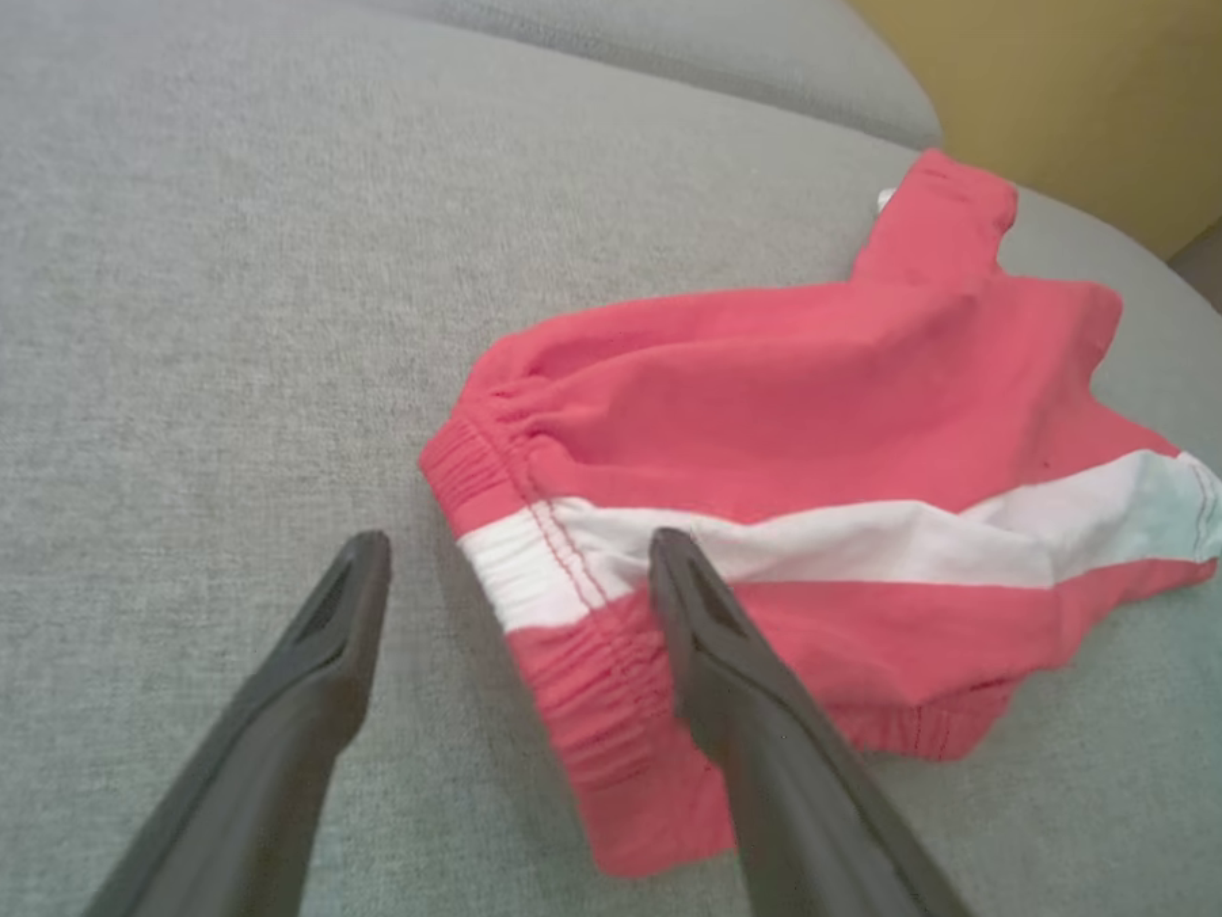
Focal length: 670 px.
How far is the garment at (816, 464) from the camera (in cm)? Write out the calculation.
Physical span ≈ 12.6 cm
Opposite edges: (739, 291), (947, 758)
Apparent span = √((947 - 739)² + (758 - 291)²) = 511 px
Depth = focal length · physical span / apparent span = 670 · 12.6 / 511 = 16.5 cm
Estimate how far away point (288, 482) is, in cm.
15.2
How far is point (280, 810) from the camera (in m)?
0.064
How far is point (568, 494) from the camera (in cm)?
11.7
